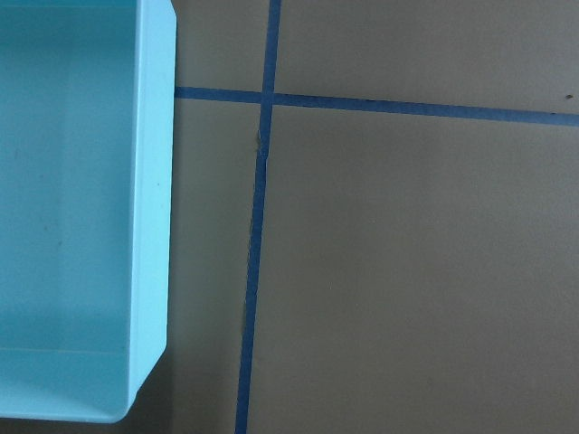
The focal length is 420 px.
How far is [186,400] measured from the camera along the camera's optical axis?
0.369 metres

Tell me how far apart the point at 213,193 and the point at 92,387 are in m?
0.177

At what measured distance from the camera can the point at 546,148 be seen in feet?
1.194

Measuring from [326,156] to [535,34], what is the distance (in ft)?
0.693

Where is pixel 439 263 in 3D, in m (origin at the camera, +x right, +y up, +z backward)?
(0.130, -0.042, -0.365)

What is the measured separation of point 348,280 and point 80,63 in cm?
30.3

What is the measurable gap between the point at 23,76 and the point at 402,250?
0.367 metres

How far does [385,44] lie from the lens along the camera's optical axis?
36.6 centimetres

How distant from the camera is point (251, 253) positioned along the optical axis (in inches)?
14.49

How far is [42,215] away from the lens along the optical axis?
36.7cm

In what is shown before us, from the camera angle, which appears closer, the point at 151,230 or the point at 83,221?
the point at 151,230

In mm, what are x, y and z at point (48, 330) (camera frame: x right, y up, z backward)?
(-213, -101, -367)

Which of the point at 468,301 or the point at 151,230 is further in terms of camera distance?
the point at 468,301

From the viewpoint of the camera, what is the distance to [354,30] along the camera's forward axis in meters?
0.366

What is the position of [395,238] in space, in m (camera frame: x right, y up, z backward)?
(0.092, -0.020, -0.366)

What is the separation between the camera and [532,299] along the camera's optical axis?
0.364 metres

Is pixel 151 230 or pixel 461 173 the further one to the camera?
pixel 461 173

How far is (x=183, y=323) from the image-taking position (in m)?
0.369

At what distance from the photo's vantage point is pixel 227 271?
14.50 inches

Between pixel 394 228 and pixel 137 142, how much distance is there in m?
0.221

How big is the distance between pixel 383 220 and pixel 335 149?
0.245 ft
